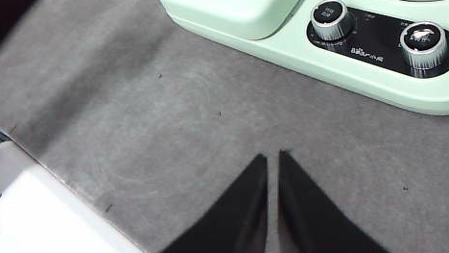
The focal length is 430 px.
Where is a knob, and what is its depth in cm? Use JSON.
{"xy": [423, 43], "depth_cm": 33.1}
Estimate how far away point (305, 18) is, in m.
0.411
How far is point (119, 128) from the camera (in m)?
0.494
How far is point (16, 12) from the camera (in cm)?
39.8
